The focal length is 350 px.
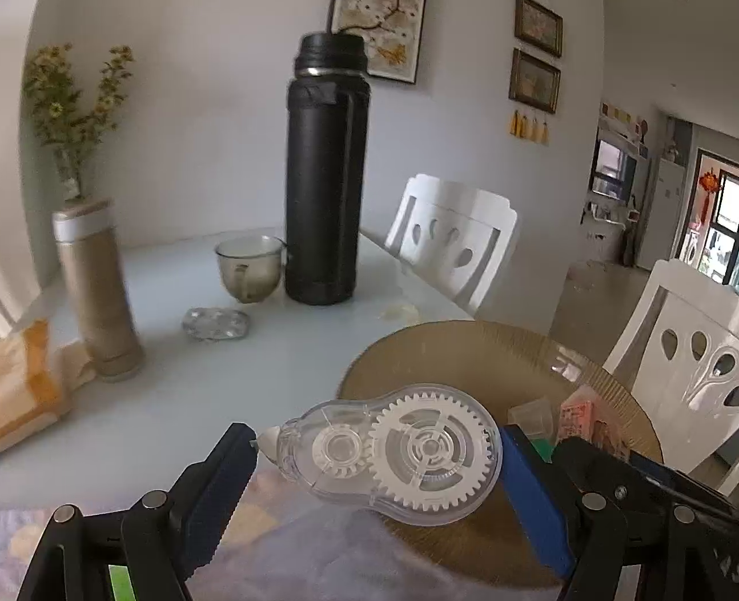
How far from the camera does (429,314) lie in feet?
1.717

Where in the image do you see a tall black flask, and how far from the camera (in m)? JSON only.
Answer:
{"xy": [326, 175], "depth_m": 0.425}

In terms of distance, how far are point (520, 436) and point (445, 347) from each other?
242mm

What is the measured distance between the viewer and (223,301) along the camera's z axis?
511 mm

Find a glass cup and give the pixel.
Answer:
[250, 275]

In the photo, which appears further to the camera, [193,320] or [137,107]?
[137,107]

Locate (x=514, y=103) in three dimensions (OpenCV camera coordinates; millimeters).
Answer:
(497, -698, 1010)

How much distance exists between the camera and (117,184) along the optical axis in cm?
65.5

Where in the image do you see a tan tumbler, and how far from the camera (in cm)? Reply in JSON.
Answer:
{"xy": [93, 289], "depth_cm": 28.0}

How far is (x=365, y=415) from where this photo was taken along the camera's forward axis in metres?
0.109

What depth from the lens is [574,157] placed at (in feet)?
4.009

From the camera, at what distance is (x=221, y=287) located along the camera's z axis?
0.554 metres

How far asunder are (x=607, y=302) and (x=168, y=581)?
3.690 meters

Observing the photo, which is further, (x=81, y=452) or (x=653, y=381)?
(x=653, y=381)

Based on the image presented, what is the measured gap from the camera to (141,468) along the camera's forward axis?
0.750 ft

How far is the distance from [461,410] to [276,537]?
182 millimetres

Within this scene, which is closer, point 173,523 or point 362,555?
point 173,523

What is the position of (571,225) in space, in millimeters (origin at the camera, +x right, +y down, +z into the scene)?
(911, -357, 1382)

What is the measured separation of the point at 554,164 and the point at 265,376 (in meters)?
1.350

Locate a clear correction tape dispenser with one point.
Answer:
[393, 461]

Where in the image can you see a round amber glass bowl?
(433, 347)

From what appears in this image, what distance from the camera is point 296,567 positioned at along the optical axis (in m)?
0.179
